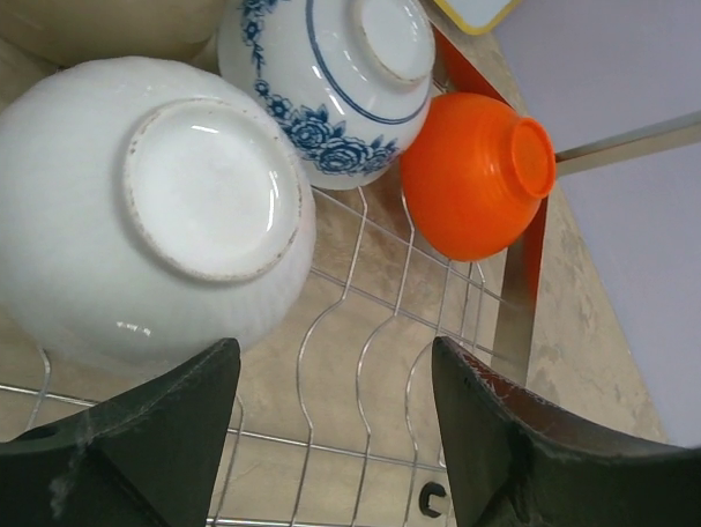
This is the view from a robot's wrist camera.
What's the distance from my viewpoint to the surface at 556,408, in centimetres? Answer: Roughly 8.3 cm from the viewpoint.
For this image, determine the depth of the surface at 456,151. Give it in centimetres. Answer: It's 25.2 cm away.
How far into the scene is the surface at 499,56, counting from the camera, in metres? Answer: Approximately 0.454 m.
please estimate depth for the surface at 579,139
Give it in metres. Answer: Looks like 0.471 m.
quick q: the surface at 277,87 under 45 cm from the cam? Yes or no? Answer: yes
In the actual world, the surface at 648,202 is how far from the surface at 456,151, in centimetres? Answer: About 33.7 cm.
